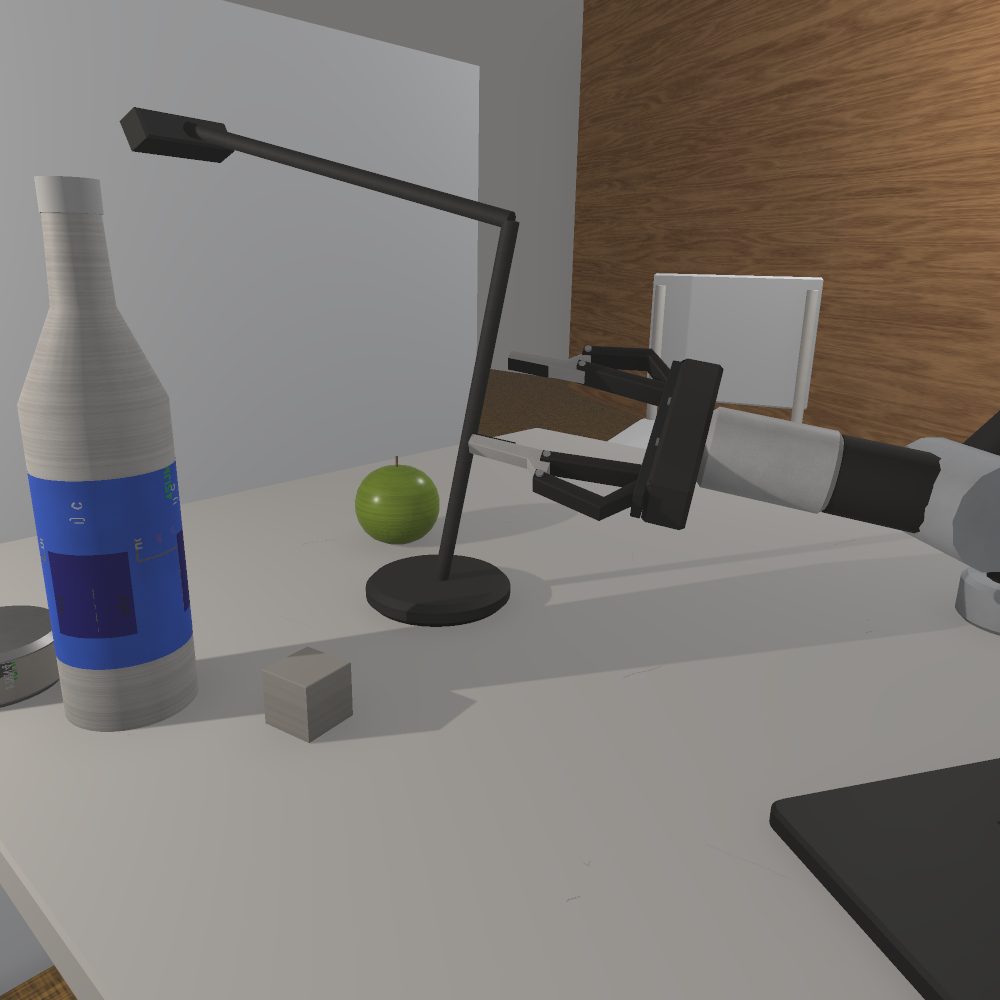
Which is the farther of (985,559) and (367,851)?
(985,559)

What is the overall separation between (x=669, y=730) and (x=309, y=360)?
0.830 m

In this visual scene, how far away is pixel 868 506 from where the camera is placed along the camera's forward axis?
451 mm

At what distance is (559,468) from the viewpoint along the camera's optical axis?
0.481 meters

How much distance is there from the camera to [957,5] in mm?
2628

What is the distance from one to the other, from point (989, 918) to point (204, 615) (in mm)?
520

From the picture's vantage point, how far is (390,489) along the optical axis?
738 millimetres

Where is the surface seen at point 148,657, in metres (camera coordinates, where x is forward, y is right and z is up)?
(0.465, -0.202, -0.090)

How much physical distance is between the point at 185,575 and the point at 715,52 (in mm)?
4121

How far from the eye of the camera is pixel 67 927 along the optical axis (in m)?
0.333

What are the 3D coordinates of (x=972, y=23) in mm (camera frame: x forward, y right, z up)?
(2585, 1507, 1519)

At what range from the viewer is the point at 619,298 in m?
4.834

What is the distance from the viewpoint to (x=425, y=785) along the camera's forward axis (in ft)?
1.397

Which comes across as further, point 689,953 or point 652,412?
point 652,412

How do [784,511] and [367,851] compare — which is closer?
[367,851]

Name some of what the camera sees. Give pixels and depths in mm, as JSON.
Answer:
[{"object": "cube", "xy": [307, 693], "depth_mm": 451}]

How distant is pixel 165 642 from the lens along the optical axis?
471mm

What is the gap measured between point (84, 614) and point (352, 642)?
0.186 m
